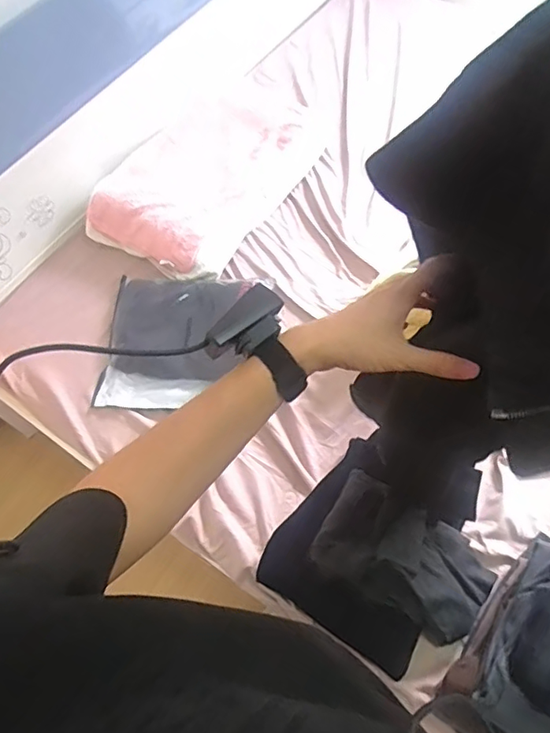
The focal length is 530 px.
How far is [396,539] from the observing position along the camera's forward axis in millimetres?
908

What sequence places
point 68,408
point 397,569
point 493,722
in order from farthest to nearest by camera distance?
point 68,408 > point 397,569 > point 493,722

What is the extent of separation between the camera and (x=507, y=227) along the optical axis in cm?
34.6

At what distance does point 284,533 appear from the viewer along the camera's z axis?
0.988m

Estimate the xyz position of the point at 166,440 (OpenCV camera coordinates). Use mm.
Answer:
(-82, 56, 401)

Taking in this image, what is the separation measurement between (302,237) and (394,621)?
927 millimetres

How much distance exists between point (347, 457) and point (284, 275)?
0.499 meters

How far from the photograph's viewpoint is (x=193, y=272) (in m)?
1.300

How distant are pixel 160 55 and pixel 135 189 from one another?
38.4 cm

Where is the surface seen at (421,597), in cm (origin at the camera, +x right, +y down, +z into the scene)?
(23.8, 37.4, 86.5)

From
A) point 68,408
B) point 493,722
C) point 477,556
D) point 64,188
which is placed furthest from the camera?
point 64,188

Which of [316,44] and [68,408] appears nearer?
[68,408]

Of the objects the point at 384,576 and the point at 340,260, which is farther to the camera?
the point at 340,260

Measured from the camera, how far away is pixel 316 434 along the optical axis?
3.747ft

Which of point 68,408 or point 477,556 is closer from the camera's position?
point 477,556

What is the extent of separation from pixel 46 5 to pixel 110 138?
0.304 meters

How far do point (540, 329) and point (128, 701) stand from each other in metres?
0.312

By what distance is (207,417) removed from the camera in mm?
408

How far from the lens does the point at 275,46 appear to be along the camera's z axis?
168.6 cm

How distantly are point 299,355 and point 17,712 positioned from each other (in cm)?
28.4

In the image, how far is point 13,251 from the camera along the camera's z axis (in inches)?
50.57

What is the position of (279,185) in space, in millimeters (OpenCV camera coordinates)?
(12, -487, 1434)

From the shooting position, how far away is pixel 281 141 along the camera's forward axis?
144.5cm
